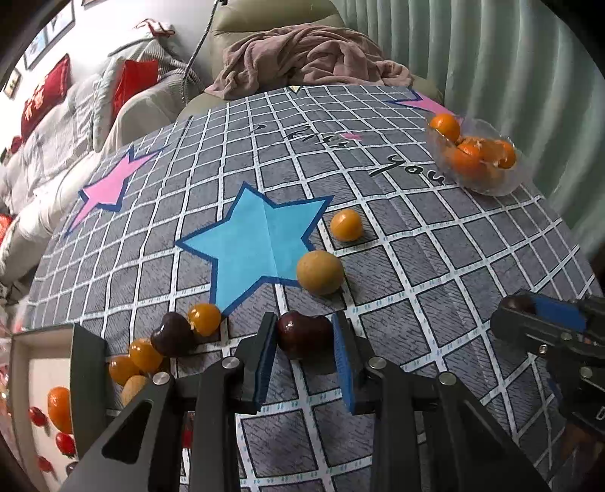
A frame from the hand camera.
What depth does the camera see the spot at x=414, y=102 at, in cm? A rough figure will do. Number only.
34
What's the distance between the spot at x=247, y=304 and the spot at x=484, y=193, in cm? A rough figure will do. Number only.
24
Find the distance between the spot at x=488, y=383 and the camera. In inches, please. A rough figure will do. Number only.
4
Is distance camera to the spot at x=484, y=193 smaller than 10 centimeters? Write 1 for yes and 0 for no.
0
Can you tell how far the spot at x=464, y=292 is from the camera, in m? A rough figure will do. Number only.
0.13
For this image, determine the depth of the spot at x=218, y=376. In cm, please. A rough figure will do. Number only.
7
